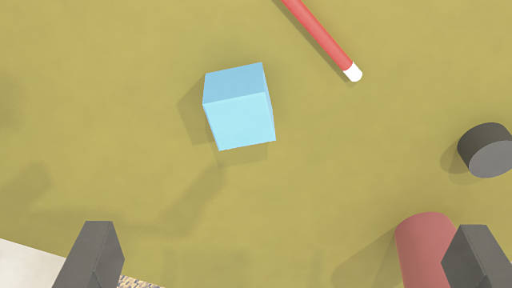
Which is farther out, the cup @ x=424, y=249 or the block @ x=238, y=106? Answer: The cup
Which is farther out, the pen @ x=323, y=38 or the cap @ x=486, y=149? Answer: The cap
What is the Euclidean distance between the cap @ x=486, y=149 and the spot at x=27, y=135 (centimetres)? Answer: About 31.2 centimetres
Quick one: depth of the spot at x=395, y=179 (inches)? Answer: About 12.6 inches
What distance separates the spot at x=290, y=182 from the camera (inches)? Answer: About 12.5 inches
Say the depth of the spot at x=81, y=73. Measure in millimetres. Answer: About 249 millimetres
